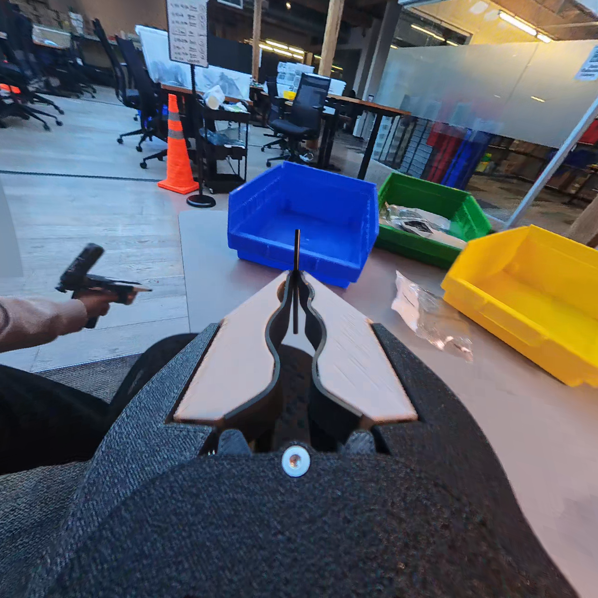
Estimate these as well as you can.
Q: Which is nearer to the camera, would you say: pixel (460, 30) or pixel (68, 15)?
A: pixel (460, 30)
Q: distance camera pixel (579, 182)
A: 4.76 metres
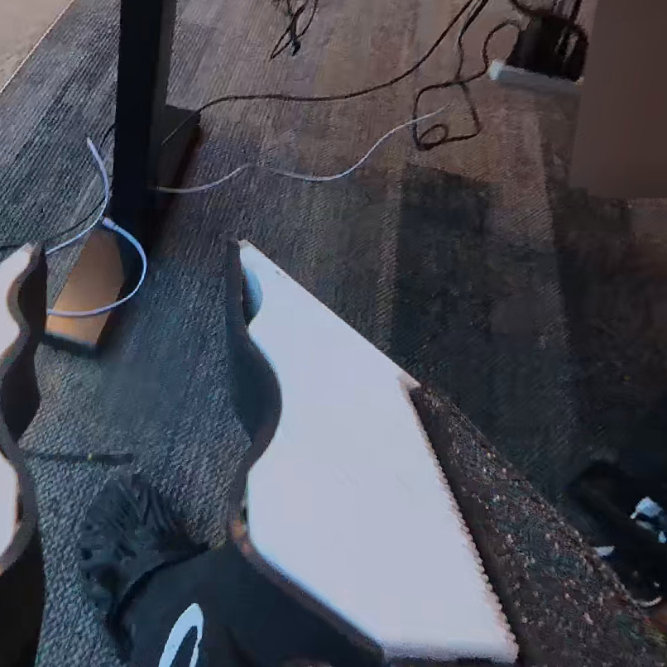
Q: Which is nearer to the camera, would you say: pixel (395, 387) or pixel (116, 569)?
A: pixel (395, 387)
Q: distance camera pixel (31, 146)
A: 1.02 metres
